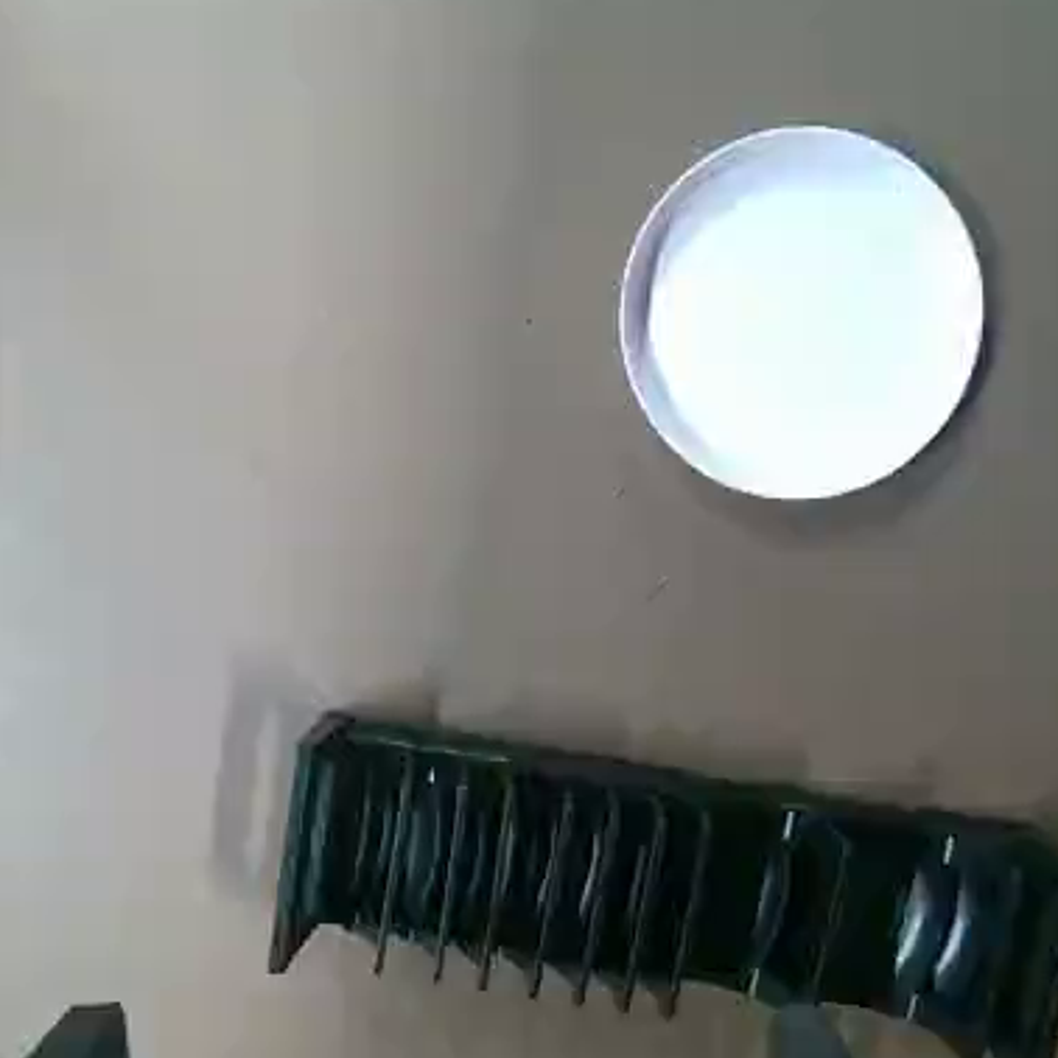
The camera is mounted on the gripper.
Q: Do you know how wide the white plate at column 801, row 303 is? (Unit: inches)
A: 7.4 inches
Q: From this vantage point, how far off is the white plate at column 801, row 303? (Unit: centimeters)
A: 56.3 centimeters
